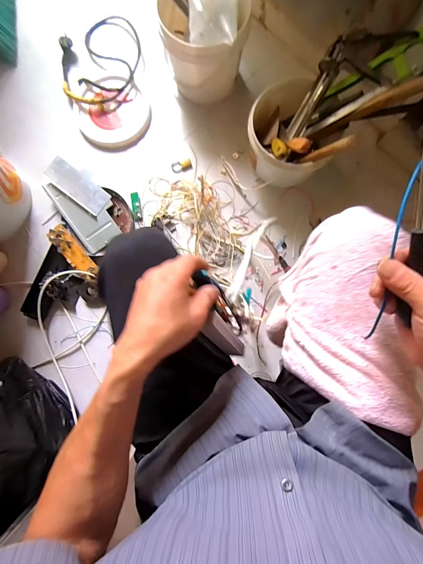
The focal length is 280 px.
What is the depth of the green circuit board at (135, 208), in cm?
81.7
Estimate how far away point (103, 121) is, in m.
0.829
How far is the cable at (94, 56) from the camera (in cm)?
84.6
